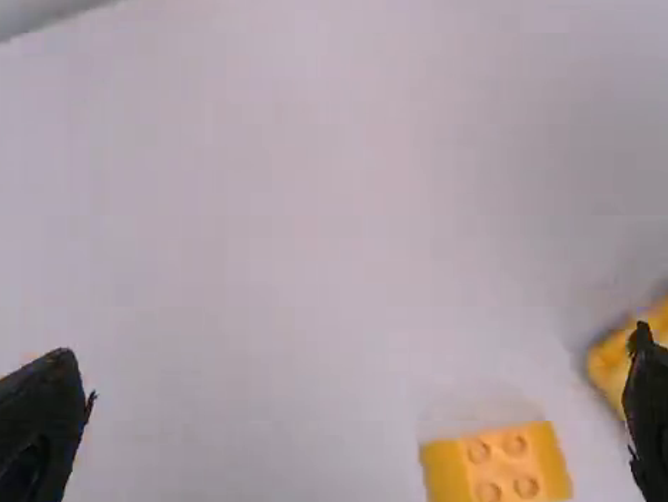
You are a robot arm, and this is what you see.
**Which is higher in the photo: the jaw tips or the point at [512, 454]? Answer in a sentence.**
The jaw tips are higher in the photo.

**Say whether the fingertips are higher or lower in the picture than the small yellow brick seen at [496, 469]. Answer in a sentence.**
In the picture, the fingertips appear higher than the small yellow brick seen at [496, 469].

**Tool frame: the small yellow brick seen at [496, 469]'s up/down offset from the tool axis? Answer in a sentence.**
Shift 145mm down to line up.

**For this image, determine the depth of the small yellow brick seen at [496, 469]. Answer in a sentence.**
The depth is 237mm.

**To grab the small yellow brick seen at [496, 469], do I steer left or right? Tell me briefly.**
Right!

